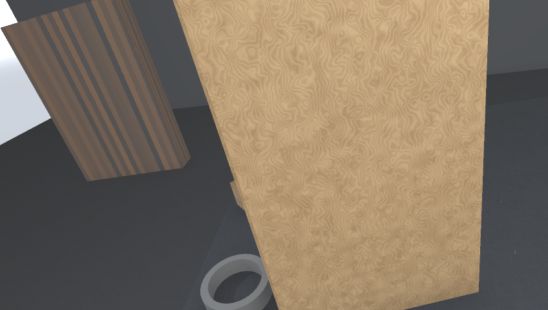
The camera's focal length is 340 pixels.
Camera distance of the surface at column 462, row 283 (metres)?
0.38
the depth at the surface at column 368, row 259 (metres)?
0.36
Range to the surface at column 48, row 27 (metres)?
2.12
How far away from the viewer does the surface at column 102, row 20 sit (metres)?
2.04
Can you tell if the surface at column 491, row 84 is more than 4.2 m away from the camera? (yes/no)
No.
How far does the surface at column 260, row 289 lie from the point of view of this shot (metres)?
0.44
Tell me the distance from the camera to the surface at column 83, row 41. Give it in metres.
2.13
